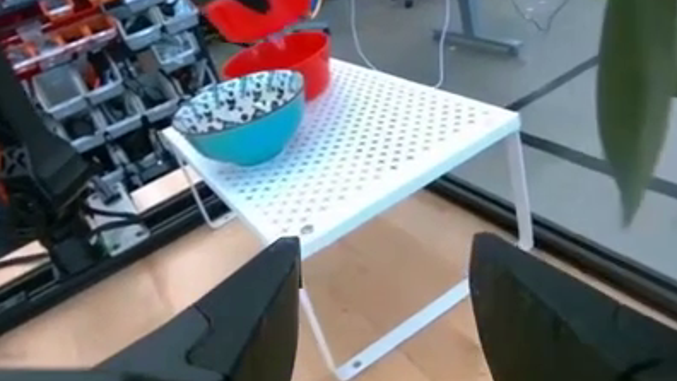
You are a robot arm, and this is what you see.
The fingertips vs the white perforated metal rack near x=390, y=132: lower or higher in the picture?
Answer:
Lower.
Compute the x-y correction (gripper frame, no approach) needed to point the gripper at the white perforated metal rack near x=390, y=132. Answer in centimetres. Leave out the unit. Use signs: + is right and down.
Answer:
4.2, 8.5
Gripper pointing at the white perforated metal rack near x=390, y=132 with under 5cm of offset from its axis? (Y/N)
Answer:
N.
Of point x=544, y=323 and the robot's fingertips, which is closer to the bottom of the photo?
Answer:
Point x=544, y=323.
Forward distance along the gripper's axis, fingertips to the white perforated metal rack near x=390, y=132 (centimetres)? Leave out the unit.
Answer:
35.3
